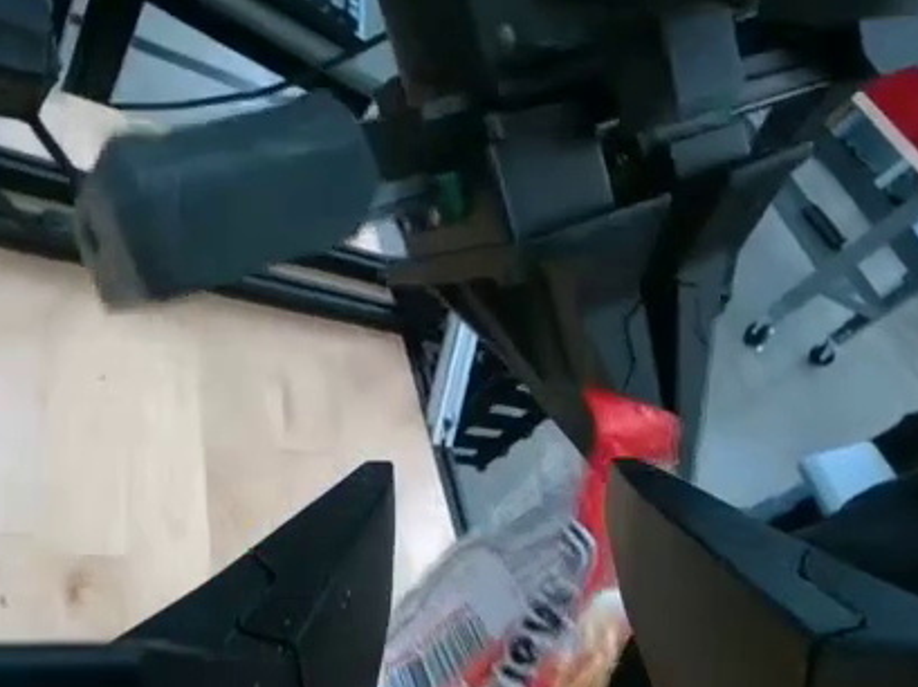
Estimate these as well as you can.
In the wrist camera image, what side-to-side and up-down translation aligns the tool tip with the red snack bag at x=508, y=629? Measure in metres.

right by 0.005 metres, down by 0.040 metres

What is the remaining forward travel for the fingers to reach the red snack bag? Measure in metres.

about 0.015 metres

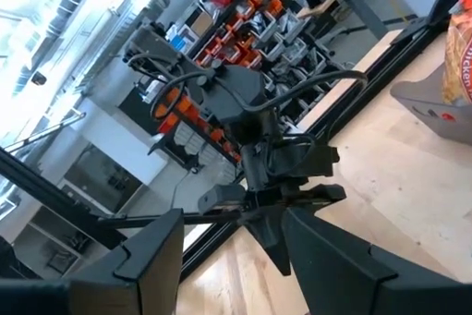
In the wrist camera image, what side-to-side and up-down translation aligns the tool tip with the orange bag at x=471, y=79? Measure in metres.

right by 0.265 metres, up by 0.034 metres

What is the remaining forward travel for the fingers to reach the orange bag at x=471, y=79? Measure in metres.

about 0.223 metres

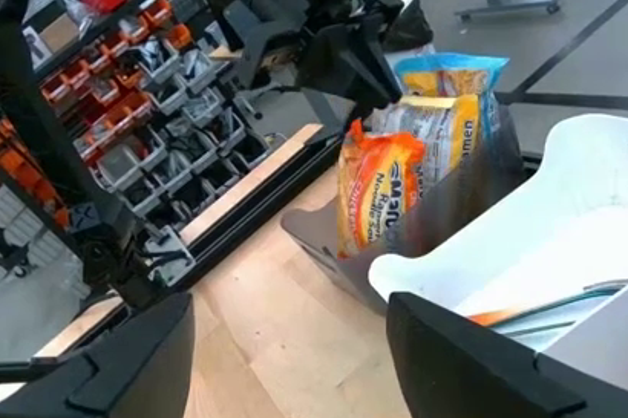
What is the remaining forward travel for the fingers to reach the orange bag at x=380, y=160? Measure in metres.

about 0.314 metres

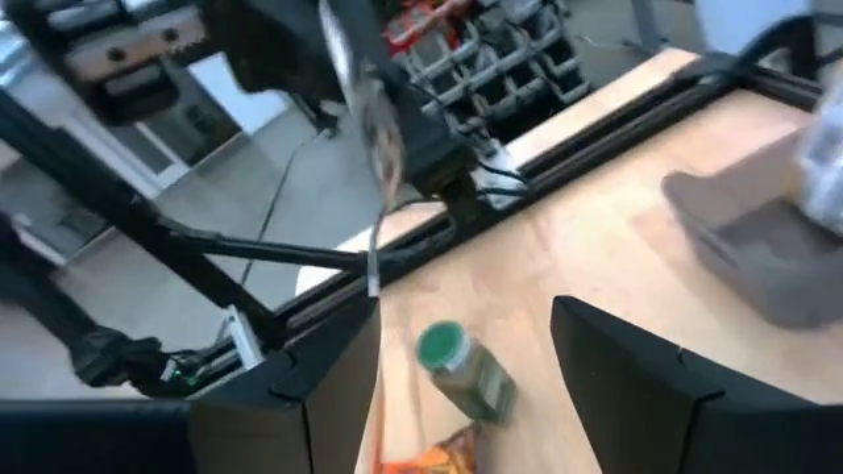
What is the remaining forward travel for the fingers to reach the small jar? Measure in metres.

about 0.183 metres

